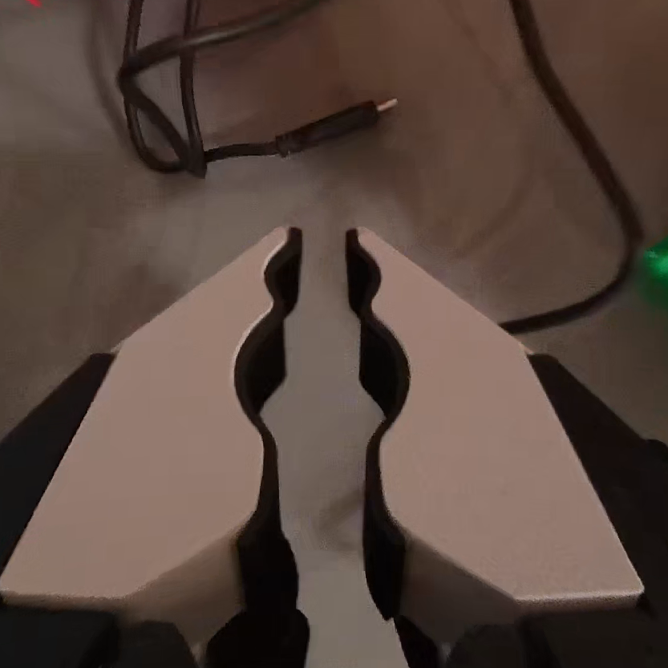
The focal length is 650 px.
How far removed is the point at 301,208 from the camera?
0.20 meters

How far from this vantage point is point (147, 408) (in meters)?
0.09

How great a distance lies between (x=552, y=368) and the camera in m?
0.09

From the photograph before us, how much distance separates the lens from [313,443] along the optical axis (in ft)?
0.66

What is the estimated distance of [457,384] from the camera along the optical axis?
0.09 metres

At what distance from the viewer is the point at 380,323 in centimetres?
10.2

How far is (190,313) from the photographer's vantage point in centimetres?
10.4

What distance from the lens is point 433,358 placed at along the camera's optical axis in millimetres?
95

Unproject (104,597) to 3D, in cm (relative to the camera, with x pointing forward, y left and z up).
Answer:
(6.6, 2.3, -2.6)

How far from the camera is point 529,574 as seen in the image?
0.223ft
